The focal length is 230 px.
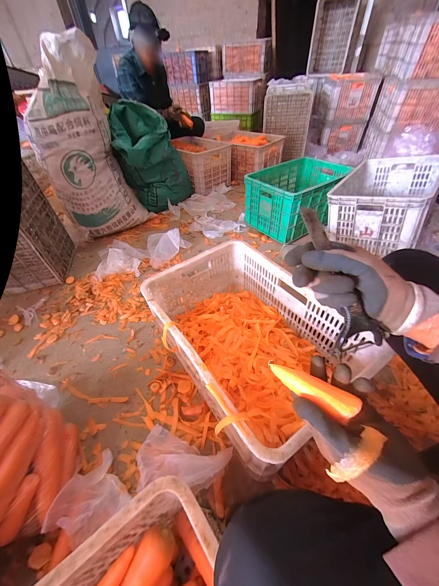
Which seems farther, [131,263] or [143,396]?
[131,263]

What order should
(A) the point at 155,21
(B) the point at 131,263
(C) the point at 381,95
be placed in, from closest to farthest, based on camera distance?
(B) the point at 131,263
(A) the point at 155,21
(C) the point at 381,95

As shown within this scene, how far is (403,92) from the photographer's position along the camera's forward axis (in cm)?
138.7

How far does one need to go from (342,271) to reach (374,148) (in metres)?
1.95

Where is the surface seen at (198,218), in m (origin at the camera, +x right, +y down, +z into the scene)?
(-0.131, -0.457, 1.404)

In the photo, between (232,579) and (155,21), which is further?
(155,21)

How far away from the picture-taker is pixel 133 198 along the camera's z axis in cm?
133.6

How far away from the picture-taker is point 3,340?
2.764 feet

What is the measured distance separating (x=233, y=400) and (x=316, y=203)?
99.6 cm

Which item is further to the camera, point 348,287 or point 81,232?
point 81,232

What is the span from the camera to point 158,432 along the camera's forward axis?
0.60 meters

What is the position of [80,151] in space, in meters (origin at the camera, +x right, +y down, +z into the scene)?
(-0.643, -0.655, 1.056)

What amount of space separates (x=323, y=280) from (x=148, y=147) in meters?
1.29

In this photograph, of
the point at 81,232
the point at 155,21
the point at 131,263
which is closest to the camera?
the point at 131,263

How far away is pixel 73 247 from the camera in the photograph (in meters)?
1.22

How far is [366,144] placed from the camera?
1.80 meters

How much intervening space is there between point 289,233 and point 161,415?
0.95 metres

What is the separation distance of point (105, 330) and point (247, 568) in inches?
31.98

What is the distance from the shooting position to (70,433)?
1.901ft

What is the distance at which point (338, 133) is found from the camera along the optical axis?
189.6 cm

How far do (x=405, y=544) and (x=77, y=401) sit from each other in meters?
0.77

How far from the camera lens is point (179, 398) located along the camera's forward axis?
2.210 feet

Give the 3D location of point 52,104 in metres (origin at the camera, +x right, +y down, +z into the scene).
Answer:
(-0.690, -0.778, 0.940)
